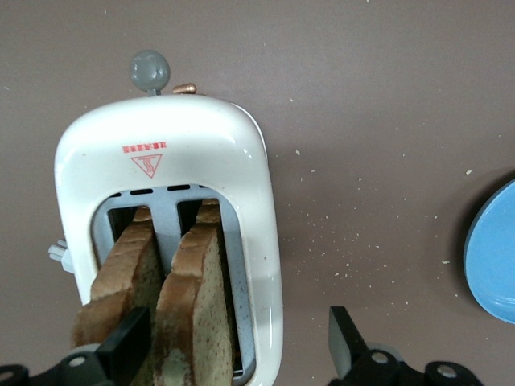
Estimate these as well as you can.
### The tan bread slice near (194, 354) doesn't move, so does the blue plate near (491, 239) have to travel farther from the camera or closer to the camera to get to it?
Closer.

### Please say which way the blue plate near (491, 239) must be moved horizontally for it to be centred in this photo.
Left.

### To get the blue plate near (491, 239) over to the tan bread slice, would it have to go right or left in the image?
Left.

### If the robot picked up the tan bread slice and carried it over to the blue plate near (491, 239), would it move up or down in the image?
Up.

